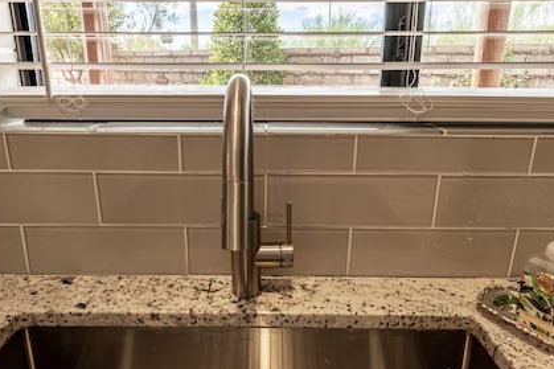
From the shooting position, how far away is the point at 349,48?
0.78 m

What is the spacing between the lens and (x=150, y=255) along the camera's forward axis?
31.9 inches

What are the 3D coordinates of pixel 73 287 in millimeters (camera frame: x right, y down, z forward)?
(-373, 188, 783)

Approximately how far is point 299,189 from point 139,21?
0.41 m

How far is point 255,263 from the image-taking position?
0.71 metres

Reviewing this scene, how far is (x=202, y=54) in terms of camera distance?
769 mm

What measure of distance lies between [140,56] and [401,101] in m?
0.47

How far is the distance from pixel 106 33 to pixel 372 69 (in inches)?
18.1

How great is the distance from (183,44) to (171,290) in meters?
0.44

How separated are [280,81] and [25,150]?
0.47m

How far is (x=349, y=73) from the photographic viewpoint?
2.68ft

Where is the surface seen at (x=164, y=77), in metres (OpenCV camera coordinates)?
(-0.21, -0.20, 0.81)

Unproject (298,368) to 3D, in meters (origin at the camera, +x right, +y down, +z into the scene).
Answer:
(0.04, 0.32, 0.76)

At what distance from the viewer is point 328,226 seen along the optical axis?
0.80 meters

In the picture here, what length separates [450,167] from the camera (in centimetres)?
77

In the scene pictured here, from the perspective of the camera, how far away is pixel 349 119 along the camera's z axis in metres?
0.78

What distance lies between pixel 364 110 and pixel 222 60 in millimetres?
269

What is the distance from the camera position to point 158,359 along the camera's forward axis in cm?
75
